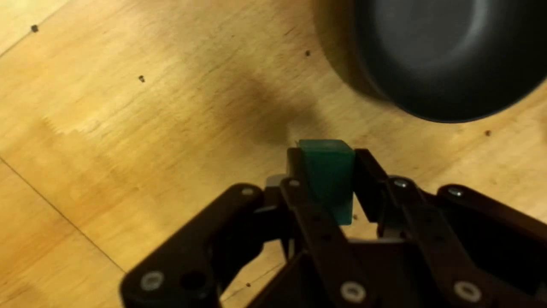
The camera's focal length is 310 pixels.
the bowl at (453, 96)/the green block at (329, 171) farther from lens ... The bowl.
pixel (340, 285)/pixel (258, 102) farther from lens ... Pixel (258, 102).
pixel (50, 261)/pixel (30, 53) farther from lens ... Pixel (50, 261).
